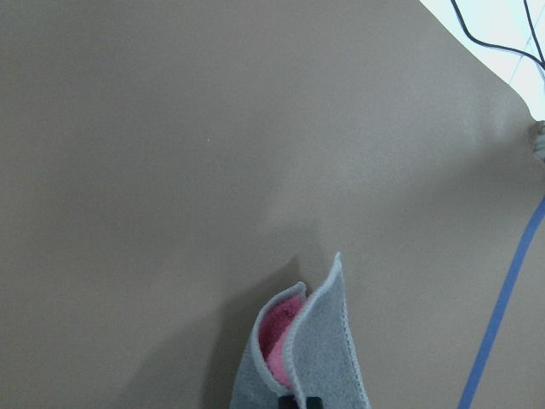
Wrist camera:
What distance is the point at x=268, y=221 from the camera at?
(A) 23.7 centimeters
(B) 38.0 centimeters
=> A
What's the camera depth reading for the point at x=209, y=279?
(A) 56.1 centimeters
(B) 13.7 centimeters
(C) 35.1 centimeters
(D) 21.9 centimeters
=> D
Relative to the camera, is the point at x=386, y=365 nearer than the point at x=473, y=82?
(A) No
(B) Yes
=> B
Determine the additional camera distance of the point at x=260, y=132 over the point at x=114, y=301.
(A) 4.4 centimeters
(B) 8.1 centimeters
(C) 15.2 centimeters
=> A
How far is the point at x=467, y=204 from me, looking through this camera?
(A) 64.7 centimeters
(B) 140.7 centimeters
(C) 29.8 centimeters
(D) 13.7 centimeters
=> C
